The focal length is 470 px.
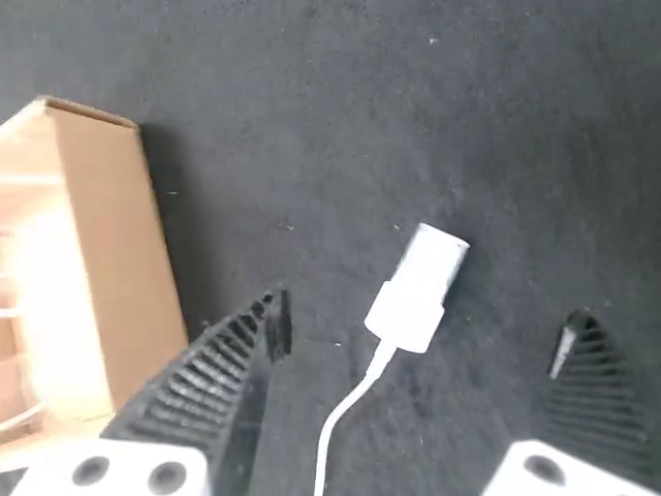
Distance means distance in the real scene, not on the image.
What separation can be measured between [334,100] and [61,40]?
197mm

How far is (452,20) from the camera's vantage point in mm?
170

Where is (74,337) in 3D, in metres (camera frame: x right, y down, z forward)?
(-0.151, 0.057, 0.289)

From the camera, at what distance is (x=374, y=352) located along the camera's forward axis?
0.20 m

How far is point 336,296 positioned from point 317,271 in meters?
0.01

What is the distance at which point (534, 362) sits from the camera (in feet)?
0.54

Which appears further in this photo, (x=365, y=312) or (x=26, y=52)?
(x=26, y=52)

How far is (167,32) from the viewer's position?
0.24 meters

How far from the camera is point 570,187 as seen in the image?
154 mm

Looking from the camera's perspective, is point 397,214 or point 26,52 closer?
point 397,214

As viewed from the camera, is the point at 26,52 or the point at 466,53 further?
the point at 26,52

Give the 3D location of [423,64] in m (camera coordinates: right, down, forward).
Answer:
(0.038, -0.067, 0.175)

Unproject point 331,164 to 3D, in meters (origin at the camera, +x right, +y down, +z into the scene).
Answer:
(0.004, -0.033, 0.195)

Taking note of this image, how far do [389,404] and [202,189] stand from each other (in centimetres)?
13.2

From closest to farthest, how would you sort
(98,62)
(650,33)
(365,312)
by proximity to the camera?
(650,33), (365,312), (98,62)

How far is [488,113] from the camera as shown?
0.17m

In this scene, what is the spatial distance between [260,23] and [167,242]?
0.12 metres

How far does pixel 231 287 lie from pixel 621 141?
0.17m

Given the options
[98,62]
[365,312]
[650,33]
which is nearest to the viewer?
[650,33]

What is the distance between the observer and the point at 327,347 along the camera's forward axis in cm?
19.9

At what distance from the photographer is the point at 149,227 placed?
0.24m

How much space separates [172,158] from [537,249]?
176 millimetres

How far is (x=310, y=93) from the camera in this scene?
19.9 centimetres
